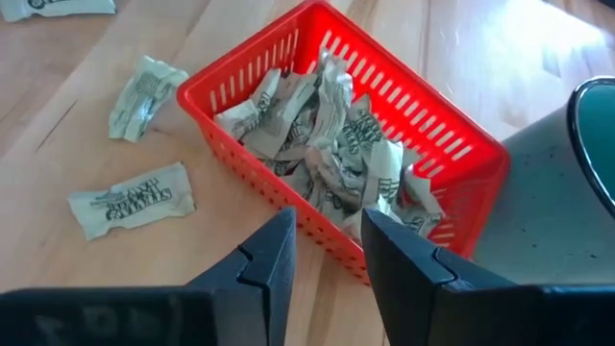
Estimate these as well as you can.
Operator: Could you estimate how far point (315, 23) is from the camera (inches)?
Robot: roughly 7.5 inches
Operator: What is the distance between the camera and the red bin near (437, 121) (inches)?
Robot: roughly 7.4 inches
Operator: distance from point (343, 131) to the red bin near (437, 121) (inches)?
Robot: roughly 2.2 inches
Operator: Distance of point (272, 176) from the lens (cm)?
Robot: roughly 13.3 centimeters
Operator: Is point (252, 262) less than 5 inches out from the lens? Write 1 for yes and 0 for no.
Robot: 1
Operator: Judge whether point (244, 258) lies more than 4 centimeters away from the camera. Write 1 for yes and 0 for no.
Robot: 1
